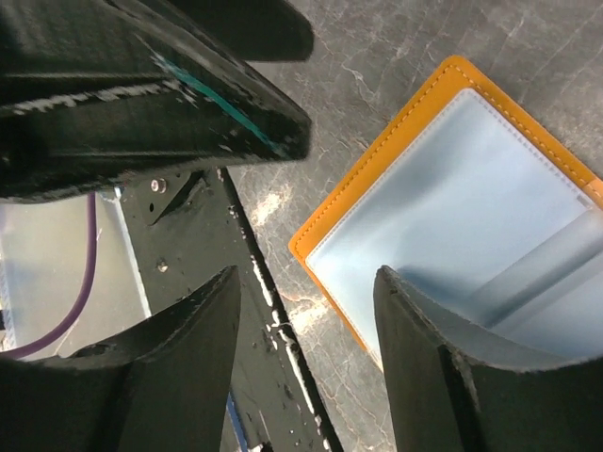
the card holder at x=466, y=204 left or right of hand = right
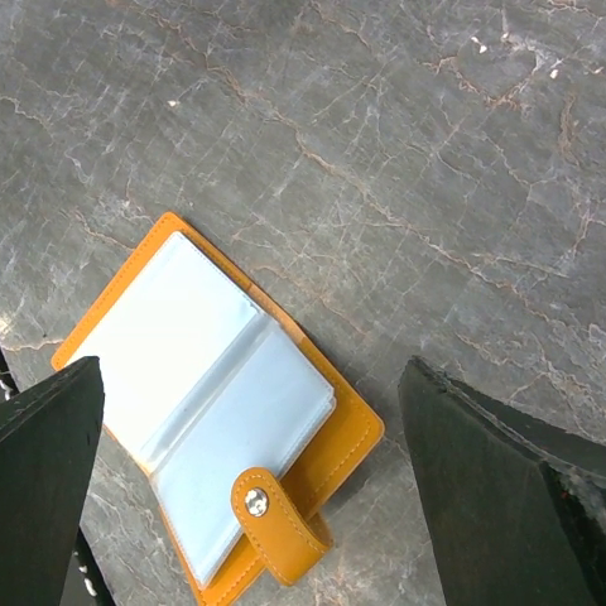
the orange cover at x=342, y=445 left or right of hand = right
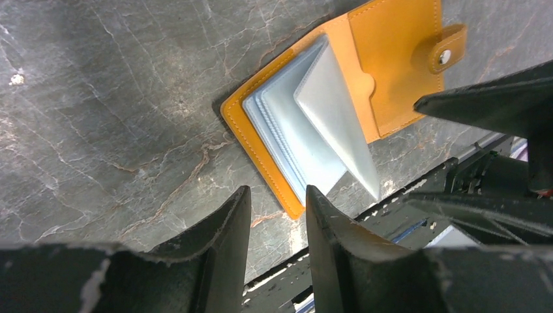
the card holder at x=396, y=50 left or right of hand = right
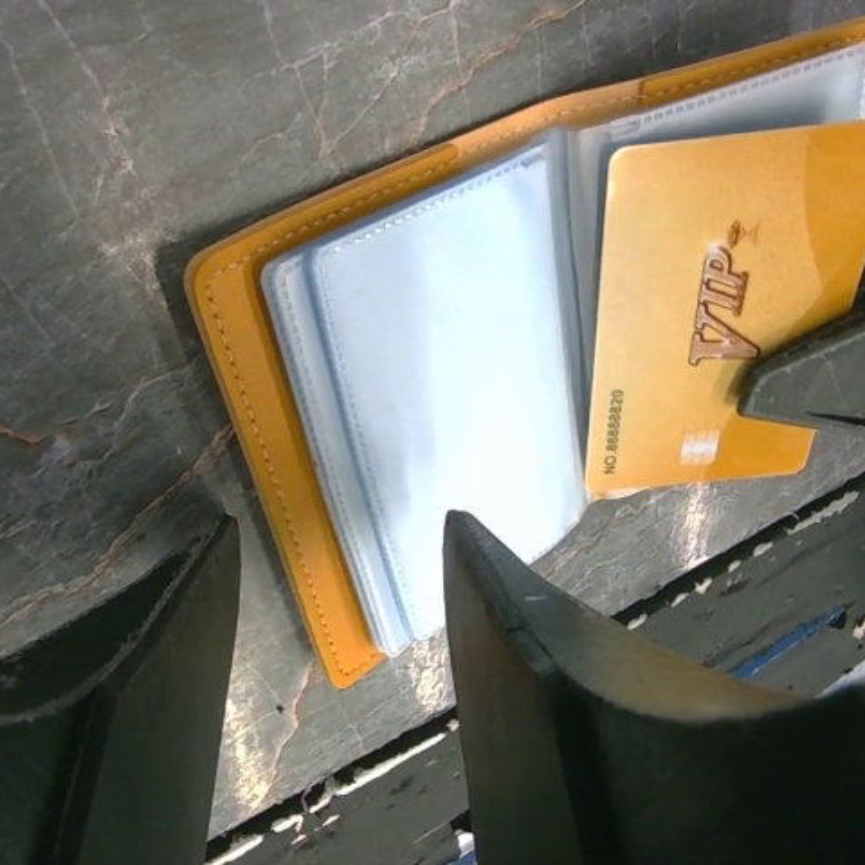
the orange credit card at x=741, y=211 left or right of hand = right
